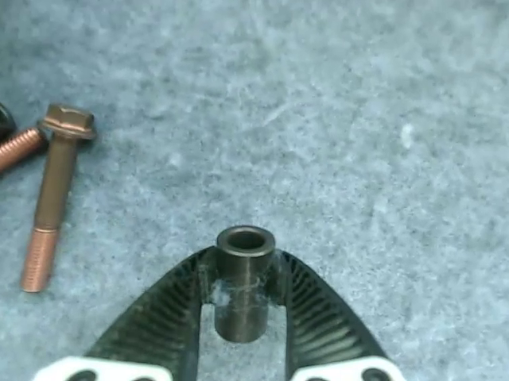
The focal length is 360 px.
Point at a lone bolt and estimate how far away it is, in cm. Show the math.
Position in the image: (54, 198)
Edges: (22, 272), (74, 108)
Apparent size = √((74 - 22)² + (272 - 108)²) = 172 px
Physical size ≈ 6.9 cm
Depth = focal length · physical size / apparent size = 360 · 6.9 / 172 = 14.4 cm
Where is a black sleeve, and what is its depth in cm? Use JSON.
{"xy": [244, 313], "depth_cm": 11.3}
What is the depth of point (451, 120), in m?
0.145
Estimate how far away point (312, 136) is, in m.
0.144
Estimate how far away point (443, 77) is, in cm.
14.3
